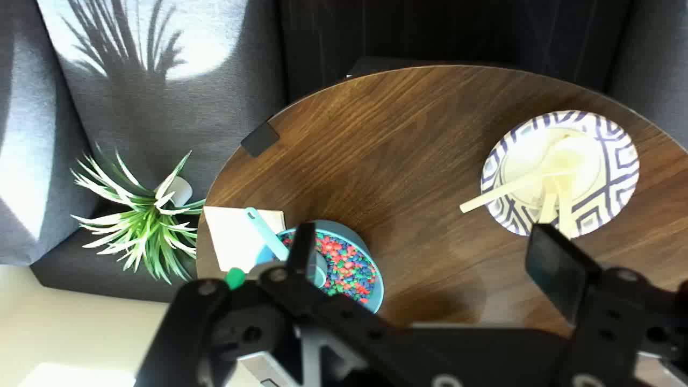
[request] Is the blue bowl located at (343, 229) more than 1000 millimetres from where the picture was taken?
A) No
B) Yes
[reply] A)
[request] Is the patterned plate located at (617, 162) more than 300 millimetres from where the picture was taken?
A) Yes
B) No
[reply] A)
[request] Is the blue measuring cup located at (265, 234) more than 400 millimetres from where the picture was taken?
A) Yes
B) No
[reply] A)
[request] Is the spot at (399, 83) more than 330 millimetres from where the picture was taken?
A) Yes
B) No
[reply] A)
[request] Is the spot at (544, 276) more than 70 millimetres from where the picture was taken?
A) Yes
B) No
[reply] A)
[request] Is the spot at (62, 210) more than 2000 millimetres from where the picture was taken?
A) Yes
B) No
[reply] B)
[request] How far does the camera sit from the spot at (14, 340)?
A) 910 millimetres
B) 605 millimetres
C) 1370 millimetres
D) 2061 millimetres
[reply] C)
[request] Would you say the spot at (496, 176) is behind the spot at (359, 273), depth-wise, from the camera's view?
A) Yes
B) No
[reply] B)
